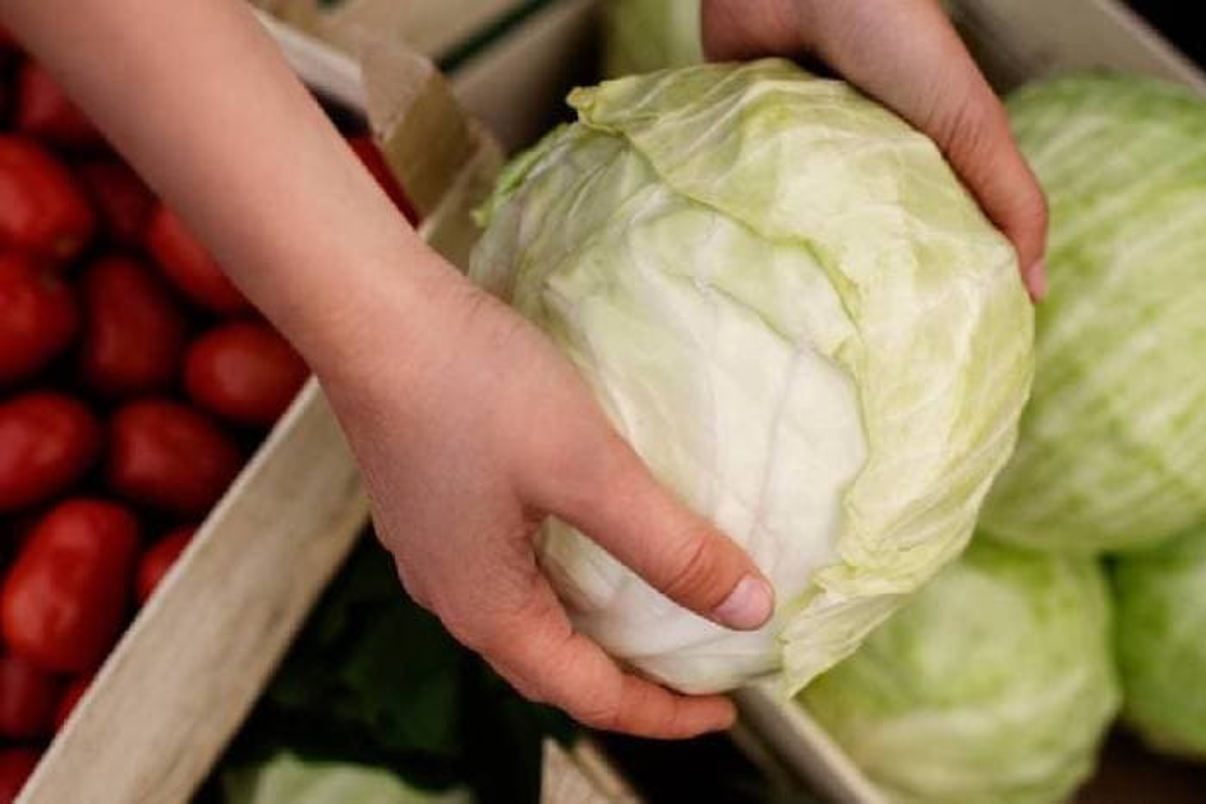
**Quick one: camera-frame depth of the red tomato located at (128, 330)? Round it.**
77 cm

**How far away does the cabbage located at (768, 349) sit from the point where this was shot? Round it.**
55 cm

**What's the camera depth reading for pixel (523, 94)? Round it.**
89 cm

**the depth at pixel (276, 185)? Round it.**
49 cm

